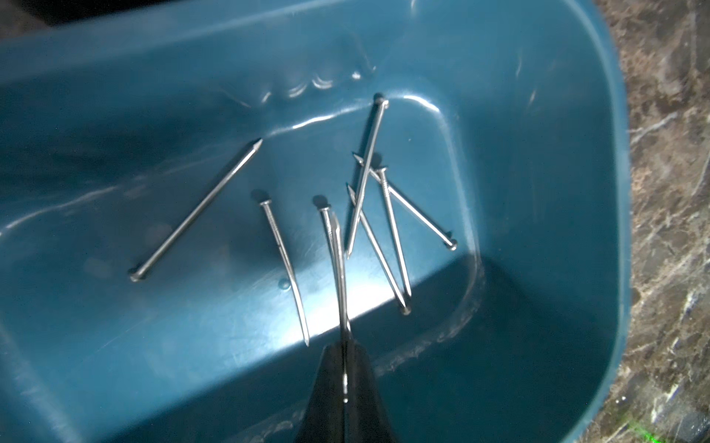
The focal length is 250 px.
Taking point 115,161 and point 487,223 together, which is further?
point 487,223

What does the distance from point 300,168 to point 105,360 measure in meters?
0.115

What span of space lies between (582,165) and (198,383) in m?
0.183

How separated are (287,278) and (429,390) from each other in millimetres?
93

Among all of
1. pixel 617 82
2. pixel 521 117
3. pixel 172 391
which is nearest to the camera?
pixel 617 82

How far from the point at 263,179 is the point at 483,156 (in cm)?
10.6

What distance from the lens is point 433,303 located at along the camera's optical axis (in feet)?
0.482

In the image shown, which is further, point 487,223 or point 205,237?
point 487,223

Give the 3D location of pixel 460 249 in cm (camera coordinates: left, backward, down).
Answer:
(-6.5, -14.5, 1.8)

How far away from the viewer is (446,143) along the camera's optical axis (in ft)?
0.429

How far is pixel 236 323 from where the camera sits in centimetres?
12.0

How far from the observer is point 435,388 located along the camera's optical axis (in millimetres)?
132

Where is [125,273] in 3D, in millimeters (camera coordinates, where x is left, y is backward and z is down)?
(94, -105, 23)

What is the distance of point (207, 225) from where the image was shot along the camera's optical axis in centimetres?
11.0

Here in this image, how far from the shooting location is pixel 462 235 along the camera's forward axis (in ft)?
0.470

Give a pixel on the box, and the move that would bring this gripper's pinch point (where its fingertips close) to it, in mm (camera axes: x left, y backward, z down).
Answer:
(537, 154), offset (-74, -2, -73)

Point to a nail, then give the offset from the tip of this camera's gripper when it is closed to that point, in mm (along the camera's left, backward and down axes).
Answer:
(338, 269), offset (6, -31, -25)

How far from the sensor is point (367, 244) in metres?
0.131

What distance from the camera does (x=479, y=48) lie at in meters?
0.086
